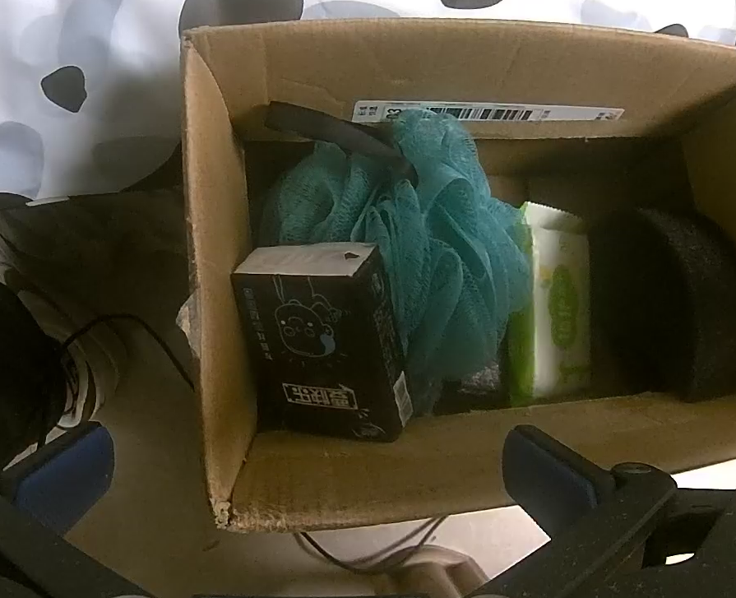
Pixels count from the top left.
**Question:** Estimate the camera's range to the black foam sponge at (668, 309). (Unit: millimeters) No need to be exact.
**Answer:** 256mm

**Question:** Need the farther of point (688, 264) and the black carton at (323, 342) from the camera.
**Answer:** Point (688, 264)

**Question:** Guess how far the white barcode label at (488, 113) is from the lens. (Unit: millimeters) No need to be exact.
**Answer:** 254mm

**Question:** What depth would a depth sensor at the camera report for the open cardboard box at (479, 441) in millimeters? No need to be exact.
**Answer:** 224mm

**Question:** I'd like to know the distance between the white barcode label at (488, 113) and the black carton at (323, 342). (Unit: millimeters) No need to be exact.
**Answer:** 126mm

